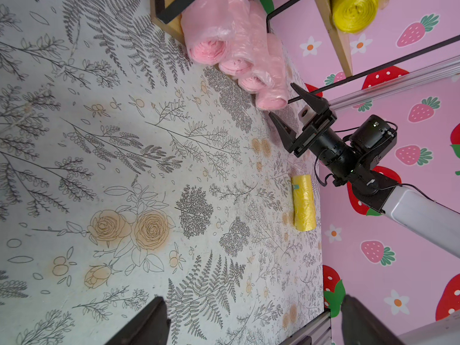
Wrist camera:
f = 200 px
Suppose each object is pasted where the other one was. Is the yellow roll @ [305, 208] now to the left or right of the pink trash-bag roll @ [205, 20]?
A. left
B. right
A.
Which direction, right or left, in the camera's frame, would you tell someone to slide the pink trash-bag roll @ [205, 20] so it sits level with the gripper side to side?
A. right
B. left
A.
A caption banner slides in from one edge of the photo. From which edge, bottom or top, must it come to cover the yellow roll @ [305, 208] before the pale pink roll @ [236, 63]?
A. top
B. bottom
B.
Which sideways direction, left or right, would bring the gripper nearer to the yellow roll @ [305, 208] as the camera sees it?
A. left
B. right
B.
